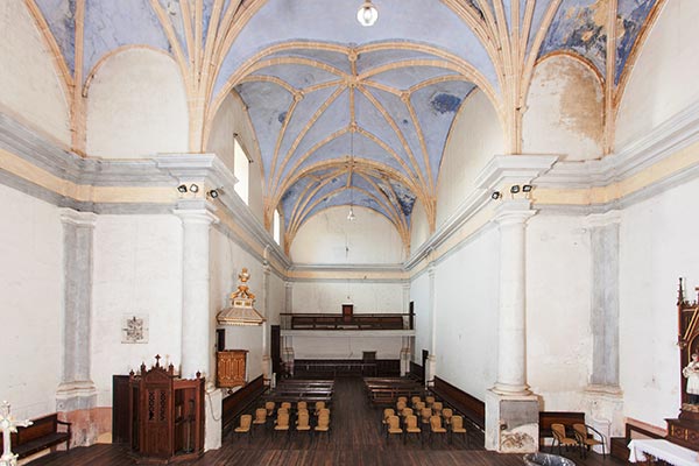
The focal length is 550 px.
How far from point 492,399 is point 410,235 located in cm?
1674

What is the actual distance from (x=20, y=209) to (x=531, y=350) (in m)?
9.49

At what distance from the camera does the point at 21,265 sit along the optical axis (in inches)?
356

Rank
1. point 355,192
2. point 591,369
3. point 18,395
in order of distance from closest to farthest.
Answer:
point 18,395
point 591,369
point 355,192

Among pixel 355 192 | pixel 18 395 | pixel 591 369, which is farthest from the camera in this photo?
pixel 355 192

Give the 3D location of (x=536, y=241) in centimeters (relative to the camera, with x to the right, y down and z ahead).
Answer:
(370, 17, 1085)

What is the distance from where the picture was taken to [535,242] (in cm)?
1085

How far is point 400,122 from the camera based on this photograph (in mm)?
16719

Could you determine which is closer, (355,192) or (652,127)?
(652,127)

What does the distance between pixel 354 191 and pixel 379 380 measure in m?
10.1

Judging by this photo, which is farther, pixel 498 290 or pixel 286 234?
pixel 286 234

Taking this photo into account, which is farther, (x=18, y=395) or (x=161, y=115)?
(x=161, y=115)

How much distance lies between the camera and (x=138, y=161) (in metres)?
11.0

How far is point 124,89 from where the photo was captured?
11273mm

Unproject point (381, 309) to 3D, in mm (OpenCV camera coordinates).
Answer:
(1643, 3914, 28156)

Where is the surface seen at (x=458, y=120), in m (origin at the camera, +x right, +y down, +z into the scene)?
(3.08, -3.17, 15.50)

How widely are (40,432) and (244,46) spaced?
8.15 meters

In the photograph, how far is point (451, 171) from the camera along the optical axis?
16.4 metres

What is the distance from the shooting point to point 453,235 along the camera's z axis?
16.2m

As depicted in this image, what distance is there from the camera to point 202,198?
1068cm

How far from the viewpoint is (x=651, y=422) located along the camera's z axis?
30.2 ft

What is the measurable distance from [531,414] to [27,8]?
11452 mm

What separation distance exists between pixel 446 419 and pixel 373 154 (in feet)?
32.1
